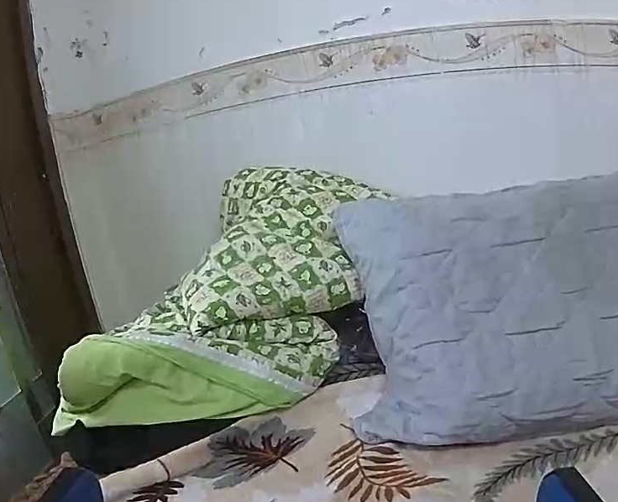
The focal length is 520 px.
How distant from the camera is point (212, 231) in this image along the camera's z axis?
122.6 centimetres

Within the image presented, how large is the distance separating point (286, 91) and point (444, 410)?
2.467 ft

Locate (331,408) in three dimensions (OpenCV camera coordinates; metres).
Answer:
(0.033, 0.235, 0.746)

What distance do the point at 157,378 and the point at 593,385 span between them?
23.91 inches

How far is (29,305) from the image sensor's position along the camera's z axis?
1092 millimetres

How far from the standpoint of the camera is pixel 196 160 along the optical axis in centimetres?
118.9

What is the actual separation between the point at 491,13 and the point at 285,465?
2.999ft

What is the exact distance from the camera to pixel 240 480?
2.056ft

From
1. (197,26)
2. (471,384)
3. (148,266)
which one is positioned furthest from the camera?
(148,266)

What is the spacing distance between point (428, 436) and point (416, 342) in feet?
0.428

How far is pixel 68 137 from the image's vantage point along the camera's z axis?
4.163 ft

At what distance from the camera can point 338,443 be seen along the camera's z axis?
677mm

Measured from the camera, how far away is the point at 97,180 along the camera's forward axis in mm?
1283

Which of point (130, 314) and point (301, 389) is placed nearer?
point (301, 389)

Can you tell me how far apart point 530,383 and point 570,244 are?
0.214 m

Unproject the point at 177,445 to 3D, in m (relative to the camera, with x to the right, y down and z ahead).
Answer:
(-0.187, 0.269, 0.670)

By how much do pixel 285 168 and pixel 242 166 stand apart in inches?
4.06

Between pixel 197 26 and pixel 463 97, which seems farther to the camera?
pixel 197 26

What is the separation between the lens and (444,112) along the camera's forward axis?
100.6cm

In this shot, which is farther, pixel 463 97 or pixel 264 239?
pixel 463 97

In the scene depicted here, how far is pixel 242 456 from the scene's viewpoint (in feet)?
2.238

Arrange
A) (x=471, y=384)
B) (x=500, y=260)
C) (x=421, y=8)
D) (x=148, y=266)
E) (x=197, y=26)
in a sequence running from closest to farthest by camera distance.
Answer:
(x=471, y=384), (x=500, y=260), (x=421, y=8), (x=197, y=26), (x=148, y=266)

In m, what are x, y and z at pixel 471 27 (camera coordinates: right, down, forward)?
(0.322, -0.463, 0.942)
